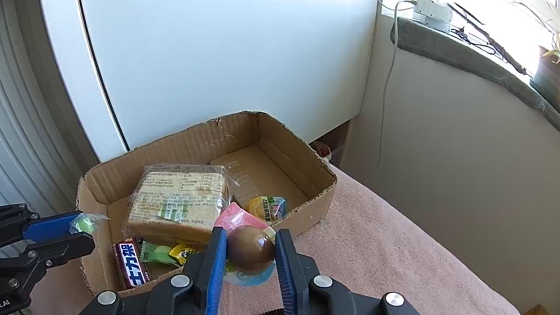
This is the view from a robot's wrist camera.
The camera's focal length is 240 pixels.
Please work out how wide the brown ball snack at <249, 247> is.
Options: 2.5 cm | 10.0 cm | 20.2 cm | 5.0 cm
2.5 cm

From the camera's point of view, is the chocolate bar at <134, 274> or the brown ball snack at <249, 247> farther away?
Options: the chocolate bar | the brown ball snack
the chocolate bar

